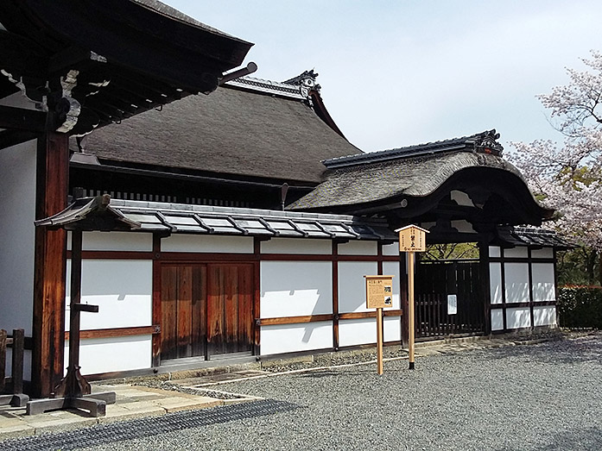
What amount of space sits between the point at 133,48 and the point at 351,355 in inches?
249

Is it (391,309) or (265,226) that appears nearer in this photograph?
(265,226)

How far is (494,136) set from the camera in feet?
38.2

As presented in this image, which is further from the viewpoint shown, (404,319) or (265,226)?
(404,319)

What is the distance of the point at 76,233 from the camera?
6059 mm

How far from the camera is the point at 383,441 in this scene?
5176mm

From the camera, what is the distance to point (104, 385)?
25.3 ft

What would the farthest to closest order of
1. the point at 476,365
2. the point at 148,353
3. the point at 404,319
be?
the point at 404,319
the point at 476,365
the point at 148,353

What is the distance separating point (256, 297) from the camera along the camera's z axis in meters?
9.47

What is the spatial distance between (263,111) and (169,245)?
276 inches

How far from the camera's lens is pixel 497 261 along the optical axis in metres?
13.5

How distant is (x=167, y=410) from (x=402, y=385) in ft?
9.91

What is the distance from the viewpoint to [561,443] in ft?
16.8

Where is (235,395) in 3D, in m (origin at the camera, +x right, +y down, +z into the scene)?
(-0.68, 1.78, 7.05)

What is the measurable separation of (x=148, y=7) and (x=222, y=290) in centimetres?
444

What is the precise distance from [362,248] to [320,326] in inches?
60.0

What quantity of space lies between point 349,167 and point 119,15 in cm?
755

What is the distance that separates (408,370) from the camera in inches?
364

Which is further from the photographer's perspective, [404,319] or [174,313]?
[404,319]

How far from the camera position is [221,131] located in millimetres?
12609

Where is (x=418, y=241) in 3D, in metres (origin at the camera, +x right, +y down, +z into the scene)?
(1.62, 0.23, 9.31)

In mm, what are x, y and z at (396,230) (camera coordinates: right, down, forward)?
(1460, 79, 10281)

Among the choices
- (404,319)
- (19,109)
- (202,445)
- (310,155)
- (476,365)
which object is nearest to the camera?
(202,445)
